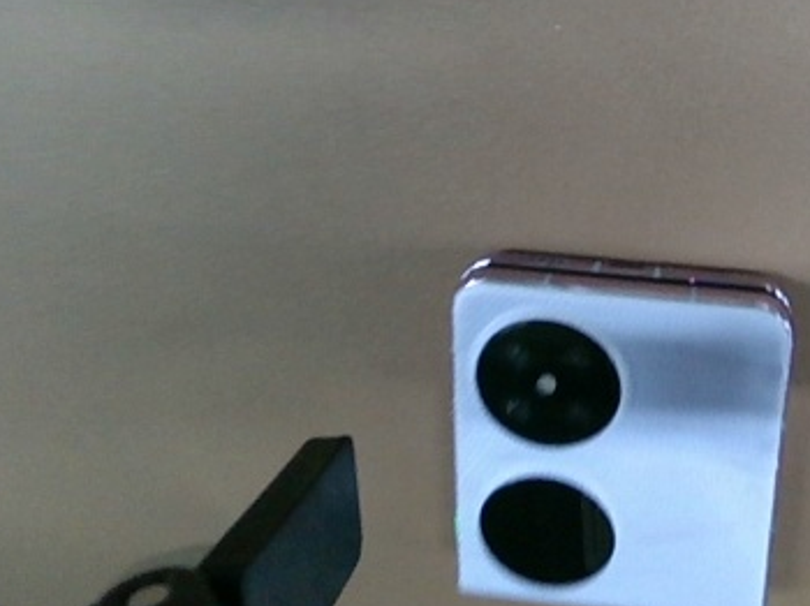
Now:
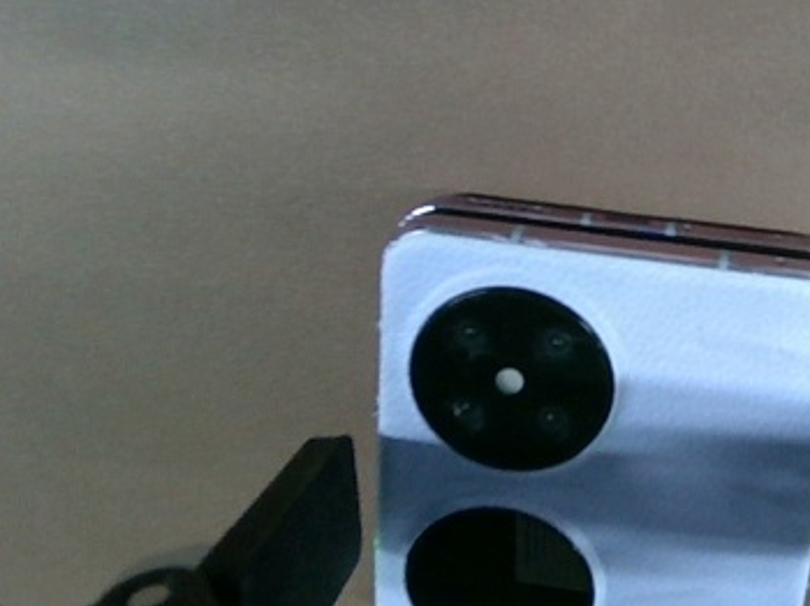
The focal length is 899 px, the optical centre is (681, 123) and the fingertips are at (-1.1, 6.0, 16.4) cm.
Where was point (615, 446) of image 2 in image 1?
[624, 430]
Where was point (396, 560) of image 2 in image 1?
[472, 515]
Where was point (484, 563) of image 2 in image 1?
[535, 514]
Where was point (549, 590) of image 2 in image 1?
[583, 533]
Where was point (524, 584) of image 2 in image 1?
[564, 528]
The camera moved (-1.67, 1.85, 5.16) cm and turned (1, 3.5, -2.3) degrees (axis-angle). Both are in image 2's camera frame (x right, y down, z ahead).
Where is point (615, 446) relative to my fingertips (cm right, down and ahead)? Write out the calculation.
In image 1: (624, 430)
Lens distortion: small
Without the rotation = (624, 430) rotated by (-1, -3.5, 2.3) degrees = (555, 446)
Disparity in x = 555 − 615 = -60 px
Pixels from centre = 555 − 681 = -126 px
Depth = (focal length × move right − pixels from centre × move ahead) / disparity = (899 × (-1.67) − (-126) × 5.16) / (-60) = (-1501.33 − (-650.16)) / (-60) = -851.17 / (-60) = 14.2 cm
Right of the camera = (x − centre x) × depth / focal length = (615 − 681) × 14.2 / 899 = -1.0 cm
Down from the camera = (y − centre y) × depth / focal length = (446 − 123) × 14.2 / 899 = 5.1 cm
From the fingertips = (right, down, depth) − fingertips = (-1.0, 5.1, 14.2) − (-1.1, 6.0, 16.4) = (0.1, -0.9, -2.2) cm
If I closed now, would that point be between the fingertips? maybe
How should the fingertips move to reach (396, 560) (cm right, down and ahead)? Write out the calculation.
In image 1: (472, 515)
Lens distortion: small
Without the rotation = (472, 515) rotated by (-1, -3.5, 2.3) degrees = (395, 531)
Disparity in y = 531 − 560 = -29 px
Pixels from centre = 531 − 123 = 408 px
Depth = (focal length × move down − pixels from centre × move ahead) / disparity = (899 × 1.85 − 408 × 5.16) / (-29) = (1663.15 − 2105.28) / (-29) = -442.13 / (-29) = 15.2 cm
Right of the camera = (x − centre x) × depth / focal length = (396 − 681) × 15.2 / 899 = -4.8 cm
Down from the camera = (y − centre y) × depth / focal length = (560 − 123) × 15.2 / 899 = 7.4 cm
From the fingertips = (right, down, depth) − fingertips = (-4.8, 7.4, 15.2) − (-1.1, 6.0, 16.4) = (-3.7, 1.4, -1.2) cm
If I closed now, would that point be between the fingertips? maybe
